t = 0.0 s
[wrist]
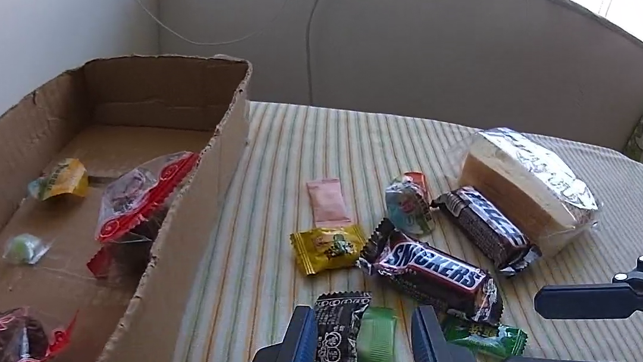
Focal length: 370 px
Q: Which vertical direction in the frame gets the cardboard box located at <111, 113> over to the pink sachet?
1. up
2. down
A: 2
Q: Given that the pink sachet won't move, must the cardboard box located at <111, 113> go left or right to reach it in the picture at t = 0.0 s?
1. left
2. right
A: 2
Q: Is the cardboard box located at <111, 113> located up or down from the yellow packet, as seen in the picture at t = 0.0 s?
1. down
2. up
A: 2
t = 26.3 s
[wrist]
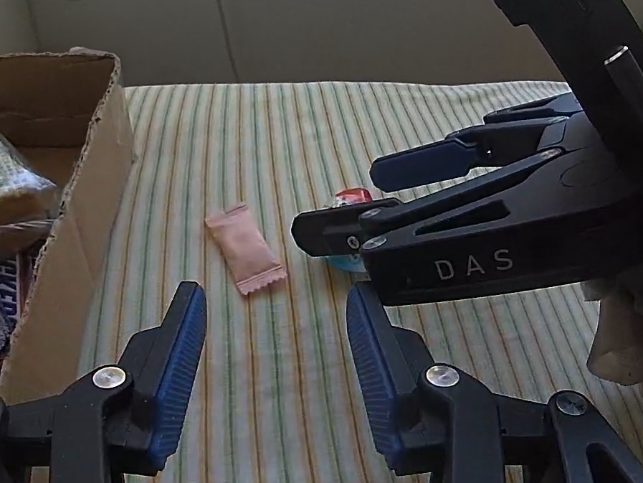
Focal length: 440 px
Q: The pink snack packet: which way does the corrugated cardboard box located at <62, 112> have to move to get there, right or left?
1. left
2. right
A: 2
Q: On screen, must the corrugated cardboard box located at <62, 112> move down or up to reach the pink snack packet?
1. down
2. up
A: 1
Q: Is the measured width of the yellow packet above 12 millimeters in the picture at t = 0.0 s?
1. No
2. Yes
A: 2
